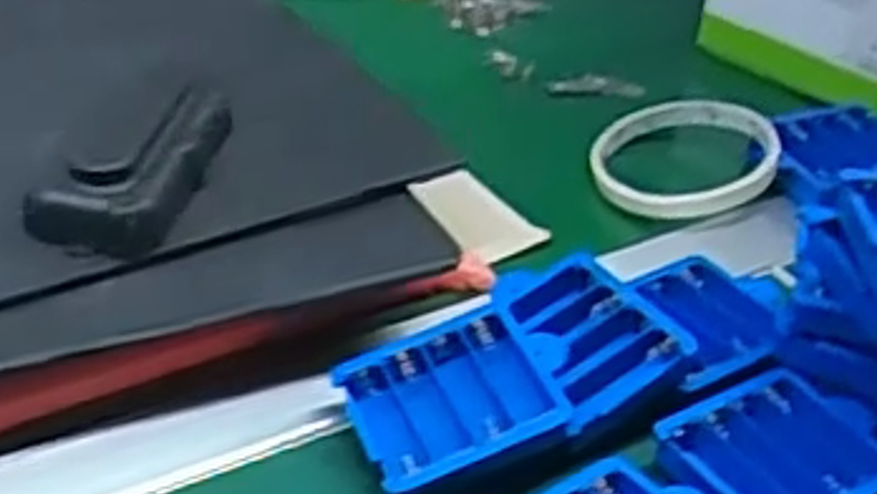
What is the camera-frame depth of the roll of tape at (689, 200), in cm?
65.4
